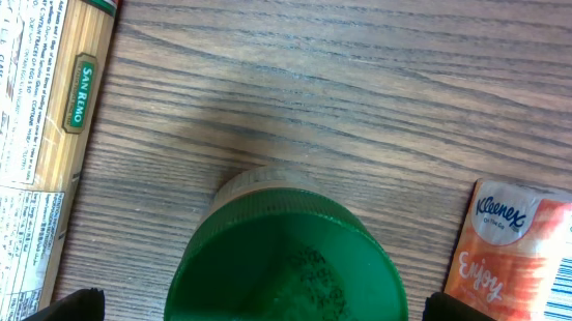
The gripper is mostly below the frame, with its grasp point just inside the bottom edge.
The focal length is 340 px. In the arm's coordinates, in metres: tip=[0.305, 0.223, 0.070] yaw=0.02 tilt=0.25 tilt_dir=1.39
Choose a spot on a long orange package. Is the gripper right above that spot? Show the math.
Long orange package: pixel (523, 272)
Going straight down, the gripper lands at: (263, 308)
Offset right in the picture ≈ 0.102 m
Offset up in the picture ≈ -0.005 m, after correcting for the viewing angle (in raw pixels, the point is above the landing spot)
Picture right, in the arm's axes = (cos(yaw), sin(yaw)) = (cos(0.02), sin(0.02)) = (1.000, 0.020)
Picture up, in the arm's axes = (-sin(yaw), cos(yaw)) = (-0.020, 1.000)
Move = offset right * picture right + offset up * picture up = 0.102 * (1.000, 0.020) + (-0.005) * (-0.020, 1.000) = (0.102, -0.003) m
Goal = tip + move = (0.305, 0.223) + (0.102, -0.003) = (0.407, 0.220) m
Distance to move = sqrt(0.102^2 + (-0.003)^2) = 0.102 m
Lined up (within 0.02 m)? 0.102 >= 0.02, so no
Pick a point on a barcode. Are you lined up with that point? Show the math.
Barcode: pixel (563, 311)
Going straight down, the gripper lands at: (263, 308)
Offset right in the picture ≈ 0.113 m
Offset up in the picture ≈ -0.017 m
Picture right, in the arm's axes = (cos(yaw), sin(yaw)) = (cos(0.02), sin(0.02)) = (1.000, 0.020)
Picture up, in the arm's axes = (-sin(yaw), cos(yaw)) = (-0.020, 1.000)
Move = offset right * picture right + offset up * picture up = 0.113 * (1.000, 0.020) + (-0.017) * (-0.020, 1.000) = (0.113, -0.015) m
Goal = tip + move = (0.305, 0.223) + (0.113, -0.015) = (0.418, 0.208) m
Distance to move = sqrt(0.113^2 + (-0.015)^2) = 0.114 m
Lined up (within 0.02 m)? 0.114 >= 0.02, so no
